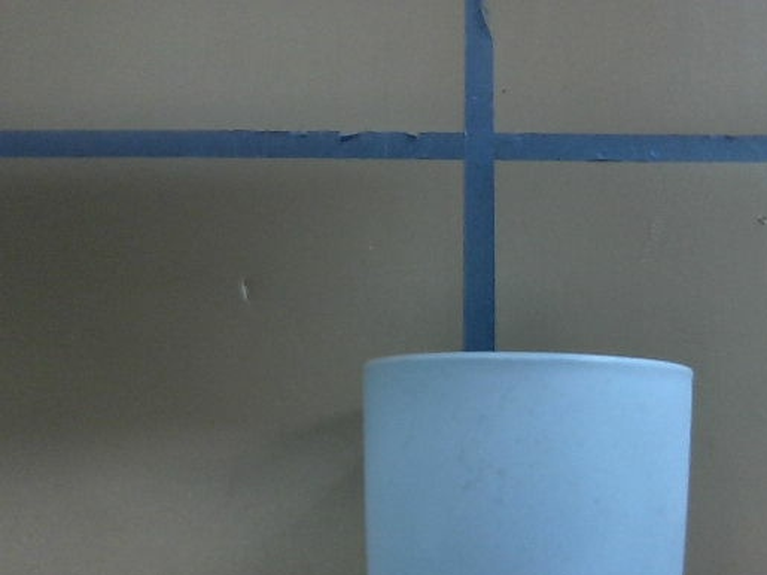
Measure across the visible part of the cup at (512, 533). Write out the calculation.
Physical size ≈ 6.8 cm
Edge pixels: (367, 533), (684, 533)
Apparent size = 684 - 367 = 317 px
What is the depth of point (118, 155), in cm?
22.1
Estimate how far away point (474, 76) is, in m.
0.230
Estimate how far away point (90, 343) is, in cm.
20.8
